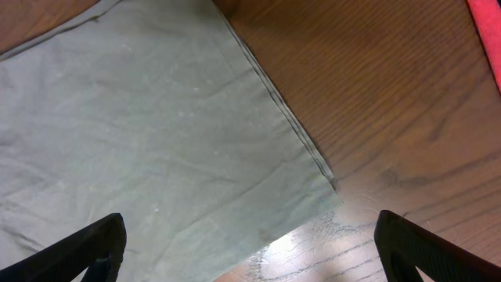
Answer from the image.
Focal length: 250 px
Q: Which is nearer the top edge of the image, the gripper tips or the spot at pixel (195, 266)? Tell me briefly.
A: The gripper tips are closer to the top edge than the spot at pixel (195, 266).
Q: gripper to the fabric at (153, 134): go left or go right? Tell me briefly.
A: Left, I think.
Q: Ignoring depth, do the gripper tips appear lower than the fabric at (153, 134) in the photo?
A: Yes.
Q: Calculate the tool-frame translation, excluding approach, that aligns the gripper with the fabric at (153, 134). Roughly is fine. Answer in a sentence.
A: Go 93 mm left and 27 mm down.
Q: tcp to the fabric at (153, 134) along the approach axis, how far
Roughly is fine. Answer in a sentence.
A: I'd say 155 mm.
